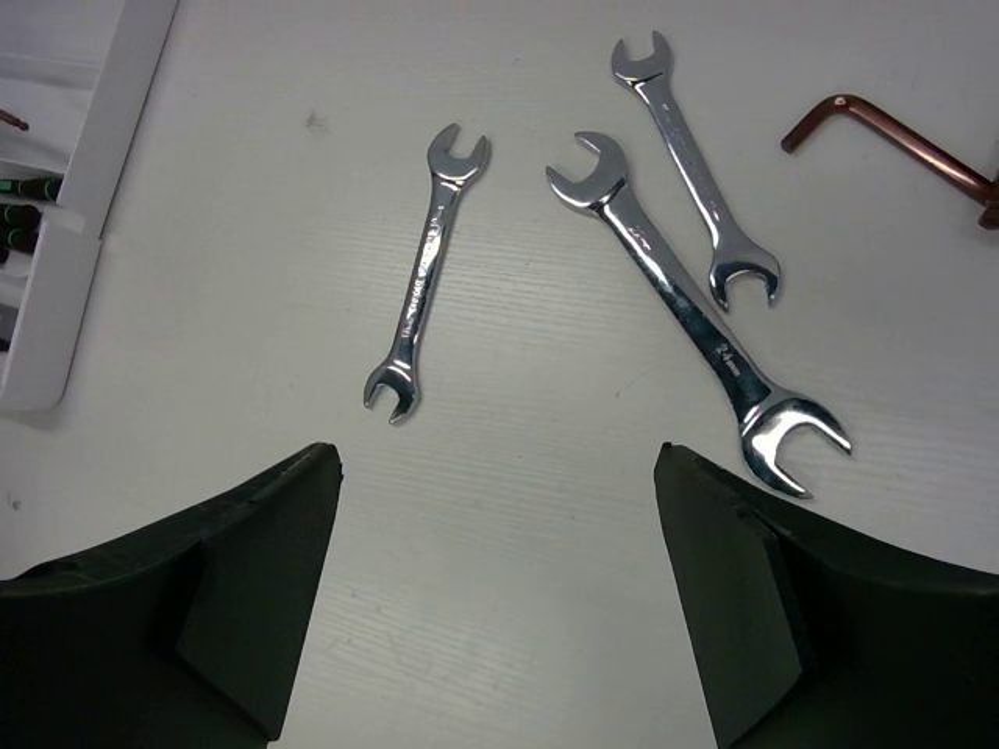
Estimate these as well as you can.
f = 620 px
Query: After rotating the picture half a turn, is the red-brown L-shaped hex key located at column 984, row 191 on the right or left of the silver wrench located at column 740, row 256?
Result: left
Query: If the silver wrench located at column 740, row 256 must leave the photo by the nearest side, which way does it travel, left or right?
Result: right
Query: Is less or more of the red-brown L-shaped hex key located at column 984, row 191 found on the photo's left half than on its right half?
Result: less
